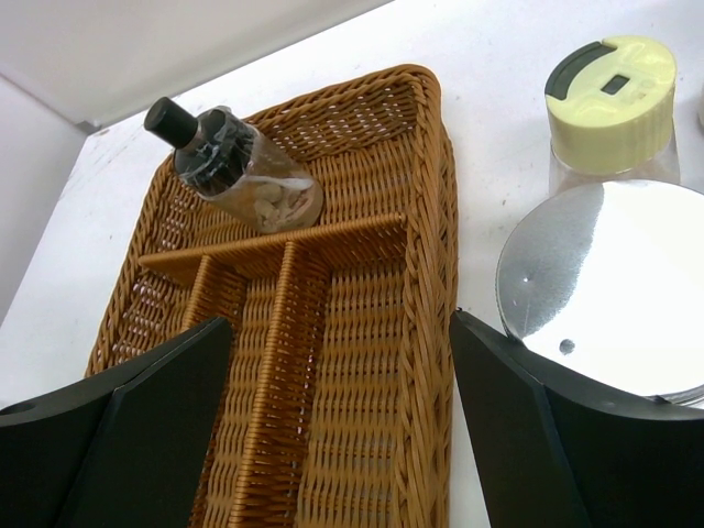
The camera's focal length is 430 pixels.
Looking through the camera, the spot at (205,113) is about 0.292 m away.
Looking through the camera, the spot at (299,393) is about 0.282 m away.
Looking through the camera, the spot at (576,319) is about 0.104 m away.
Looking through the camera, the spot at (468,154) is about 0.323 m away.
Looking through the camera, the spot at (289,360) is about 0.277 m away.
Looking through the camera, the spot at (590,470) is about 0.061 m away.
